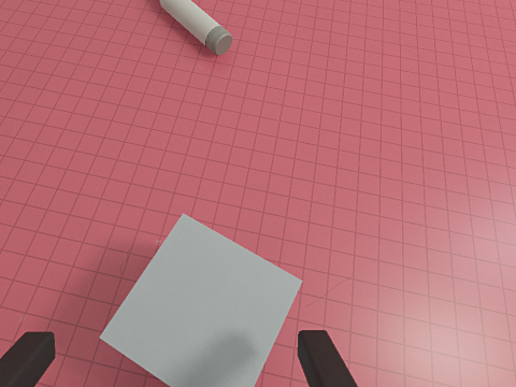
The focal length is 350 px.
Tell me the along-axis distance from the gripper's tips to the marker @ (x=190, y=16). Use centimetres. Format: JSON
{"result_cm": 16.0}
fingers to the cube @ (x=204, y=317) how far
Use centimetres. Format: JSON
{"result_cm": 2.4}
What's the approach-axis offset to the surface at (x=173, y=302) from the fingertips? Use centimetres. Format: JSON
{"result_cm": 2.5}
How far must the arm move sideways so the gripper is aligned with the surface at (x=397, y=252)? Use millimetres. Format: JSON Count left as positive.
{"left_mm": -106}
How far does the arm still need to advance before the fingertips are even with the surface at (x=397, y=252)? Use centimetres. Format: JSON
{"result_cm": 8.6}
